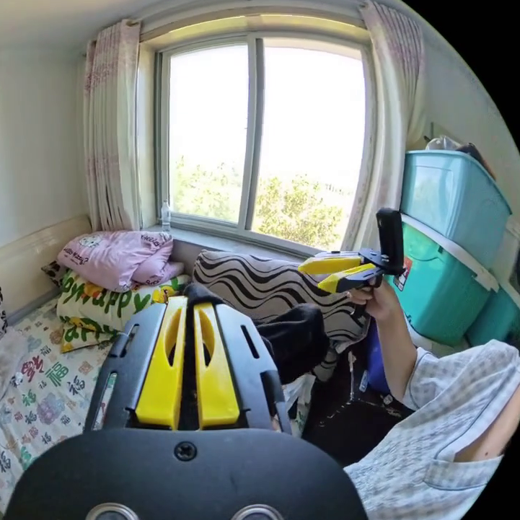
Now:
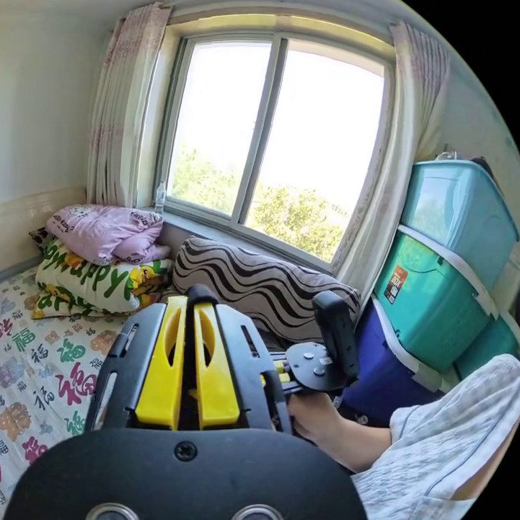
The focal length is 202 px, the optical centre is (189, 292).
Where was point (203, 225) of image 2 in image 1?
[212, 236]
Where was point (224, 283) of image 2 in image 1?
[244, 292]
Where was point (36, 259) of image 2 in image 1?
[51, 292]
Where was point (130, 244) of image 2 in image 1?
[146, 268]
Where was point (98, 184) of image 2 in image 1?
[101, 212]
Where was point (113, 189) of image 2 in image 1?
[118, 214]
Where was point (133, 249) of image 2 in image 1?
[151, 271]
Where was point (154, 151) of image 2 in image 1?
[151, 171]
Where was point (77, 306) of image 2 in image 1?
[104, 334]
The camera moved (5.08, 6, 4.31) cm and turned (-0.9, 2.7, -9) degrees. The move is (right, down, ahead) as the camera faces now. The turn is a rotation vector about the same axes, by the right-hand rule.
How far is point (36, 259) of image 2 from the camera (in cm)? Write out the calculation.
Match in image 1: (51, 292)
Lens distortion: too large to triangulate
Depth ~ 127.9 cm
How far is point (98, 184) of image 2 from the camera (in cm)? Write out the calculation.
Match in image 1: (101, 212)
Lens distortion: too large to triangulate
Depth ~ 122.7 cm
